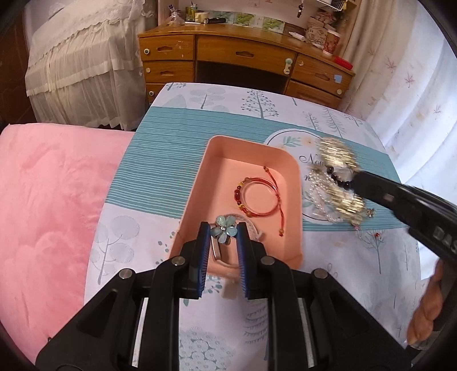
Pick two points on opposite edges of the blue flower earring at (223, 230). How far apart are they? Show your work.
True size: about 2.3 cm
Edges: (218, 242), (231, 215)
Size in the image = sqrt((231 - 218)^2 + (242 - 215)^2) = 30 px
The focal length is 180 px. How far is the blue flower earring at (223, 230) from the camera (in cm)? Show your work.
Distance from the camera = focal length * true size / size in the image = 180 * 2.3 / 30 = 13.8 cm
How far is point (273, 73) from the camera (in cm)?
76.3
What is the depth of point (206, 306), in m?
0.161
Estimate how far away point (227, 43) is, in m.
0.663
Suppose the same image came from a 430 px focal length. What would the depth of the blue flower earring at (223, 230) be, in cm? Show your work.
Distance from the camera = focal length * true size / size in the image = 430 * 2.3 / 30 = 33.0 cm
